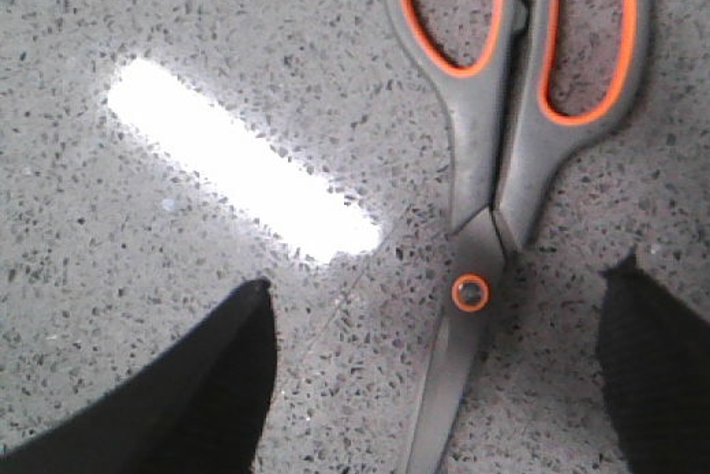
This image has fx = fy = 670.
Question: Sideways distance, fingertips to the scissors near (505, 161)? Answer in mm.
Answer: 19 right

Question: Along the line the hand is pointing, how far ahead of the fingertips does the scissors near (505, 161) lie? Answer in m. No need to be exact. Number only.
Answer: 0.08

